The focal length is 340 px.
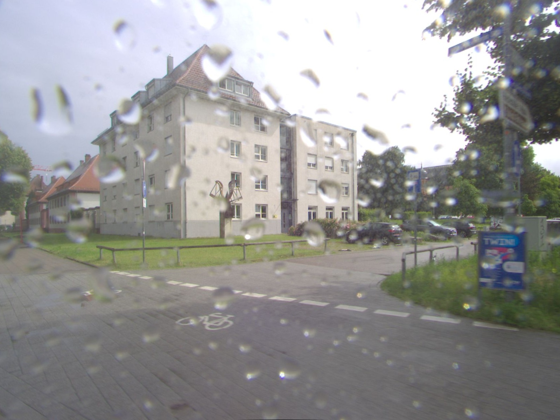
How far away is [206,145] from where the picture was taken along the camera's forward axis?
2900cm

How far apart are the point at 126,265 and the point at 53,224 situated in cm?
7420

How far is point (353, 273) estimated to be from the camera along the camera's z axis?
33.5ft

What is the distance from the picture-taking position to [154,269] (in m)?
11.4

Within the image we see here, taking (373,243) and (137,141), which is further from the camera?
(137,141)

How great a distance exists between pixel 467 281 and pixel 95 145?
48276mm

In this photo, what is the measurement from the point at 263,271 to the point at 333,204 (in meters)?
29.8

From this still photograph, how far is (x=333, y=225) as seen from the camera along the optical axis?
27571mm

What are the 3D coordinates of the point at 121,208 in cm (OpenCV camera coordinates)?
(-1771, -21, 3856)

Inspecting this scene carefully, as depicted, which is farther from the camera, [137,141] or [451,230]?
[137,141]

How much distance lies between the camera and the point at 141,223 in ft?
111

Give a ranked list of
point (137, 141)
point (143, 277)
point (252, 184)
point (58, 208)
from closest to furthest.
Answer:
point (143, 277) < point (252, 184) < point (137, 141) < point (58, 208)

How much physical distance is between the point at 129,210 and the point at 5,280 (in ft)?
92.7

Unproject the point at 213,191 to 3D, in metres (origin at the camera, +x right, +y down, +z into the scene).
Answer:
(-5.66, -1.47, 29.27)

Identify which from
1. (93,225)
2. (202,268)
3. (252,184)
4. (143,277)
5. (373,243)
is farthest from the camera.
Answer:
(93,225)

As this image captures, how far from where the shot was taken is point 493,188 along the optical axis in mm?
62037

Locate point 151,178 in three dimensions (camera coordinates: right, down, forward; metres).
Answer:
(-12.18, -2.87, 32.74)

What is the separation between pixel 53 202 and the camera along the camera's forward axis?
238 ft

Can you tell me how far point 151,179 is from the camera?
32702 millimetres

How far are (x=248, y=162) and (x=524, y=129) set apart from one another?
27.3 meters

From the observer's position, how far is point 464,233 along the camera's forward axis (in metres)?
30.8

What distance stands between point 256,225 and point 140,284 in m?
23.8

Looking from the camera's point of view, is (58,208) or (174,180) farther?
(58,208)
